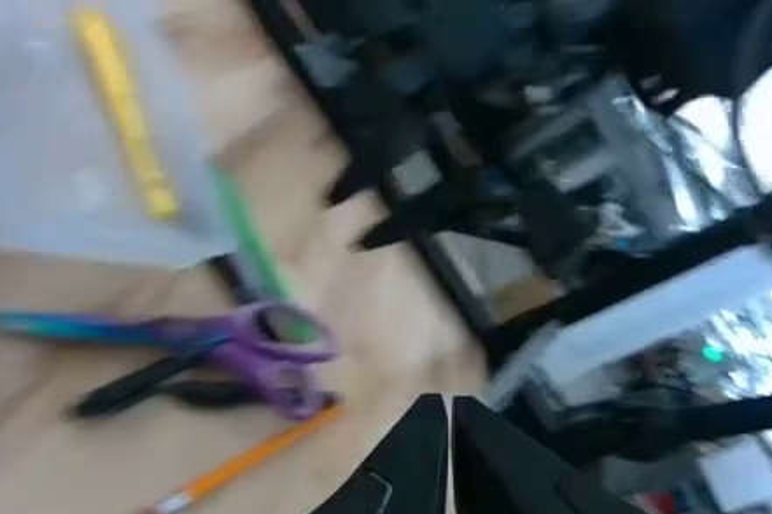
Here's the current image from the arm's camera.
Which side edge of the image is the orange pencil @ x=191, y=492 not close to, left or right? Right.
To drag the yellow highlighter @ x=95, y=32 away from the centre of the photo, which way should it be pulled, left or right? Left.
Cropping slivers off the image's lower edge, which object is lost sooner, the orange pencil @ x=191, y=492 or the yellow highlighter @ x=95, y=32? The orange pencil.
